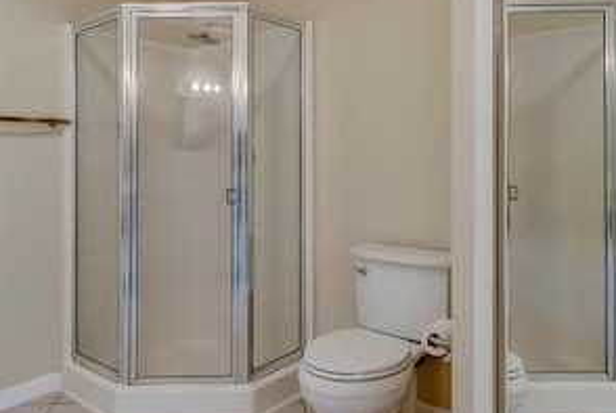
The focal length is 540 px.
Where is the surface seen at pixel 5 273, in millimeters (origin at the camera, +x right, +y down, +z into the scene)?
(-1368, 313, 2642)

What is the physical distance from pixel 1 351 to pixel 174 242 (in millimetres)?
896

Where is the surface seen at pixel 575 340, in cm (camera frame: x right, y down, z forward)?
(55, 27, 104)

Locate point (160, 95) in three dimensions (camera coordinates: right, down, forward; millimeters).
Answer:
(-696, -535, 2724)

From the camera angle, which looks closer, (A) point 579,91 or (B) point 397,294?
(A) point 579,91

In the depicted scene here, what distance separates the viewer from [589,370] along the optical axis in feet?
3.27

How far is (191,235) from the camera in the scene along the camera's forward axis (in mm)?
2789

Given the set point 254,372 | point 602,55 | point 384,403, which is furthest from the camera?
point 254,372

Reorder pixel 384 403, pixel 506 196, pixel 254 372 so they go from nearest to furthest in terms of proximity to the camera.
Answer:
1. pixel 506 196
2. pixel 384 403
3. pixel 254 372

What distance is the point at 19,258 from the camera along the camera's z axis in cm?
269

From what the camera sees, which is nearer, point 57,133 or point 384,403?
point 384,403

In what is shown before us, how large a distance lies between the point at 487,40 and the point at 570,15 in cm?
24

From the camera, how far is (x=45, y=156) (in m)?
2.76

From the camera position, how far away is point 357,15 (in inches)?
98.2

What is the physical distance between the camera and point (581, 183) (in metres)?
1.00

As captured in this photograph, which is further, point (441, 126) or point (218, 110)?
point (218, 110)

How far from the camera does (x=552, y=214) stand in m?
1.08

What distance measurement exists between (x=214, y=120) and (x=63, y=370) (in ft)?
4.74

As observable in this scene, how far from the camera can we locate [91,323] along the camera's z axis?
276 cm

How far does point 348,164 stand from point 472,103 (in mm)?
1296

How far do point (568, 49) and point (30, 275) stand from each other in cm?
258

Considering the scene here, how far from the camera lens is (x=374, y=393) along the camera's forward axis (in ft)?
5.77

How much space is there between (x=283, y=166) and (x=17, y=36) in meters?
1.34
